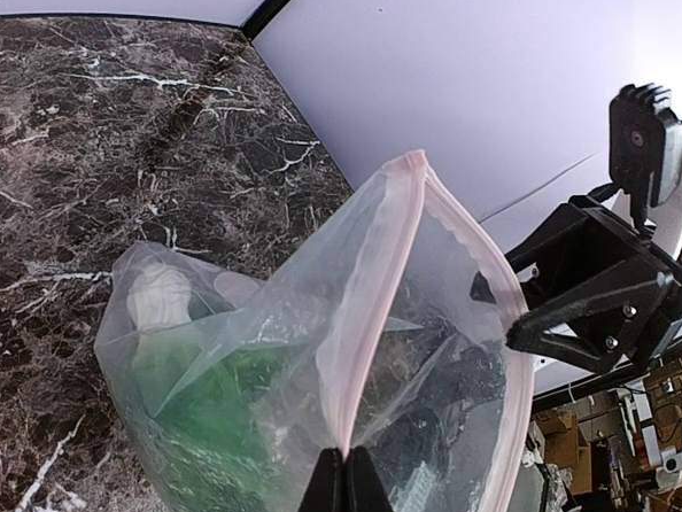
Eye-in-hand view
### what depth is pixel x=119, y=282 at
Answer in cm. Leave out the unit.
30.8

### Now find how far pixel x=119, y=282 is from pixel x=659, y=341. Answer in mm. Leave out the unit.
392

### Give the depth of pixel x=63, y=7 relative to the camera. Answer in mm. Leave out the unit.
376

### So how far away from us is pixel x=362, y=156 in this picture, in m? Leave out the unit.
0.746

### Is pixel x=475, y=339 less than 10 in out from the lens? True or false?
true

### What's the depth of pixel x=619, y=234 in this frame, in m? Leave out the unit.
0.172

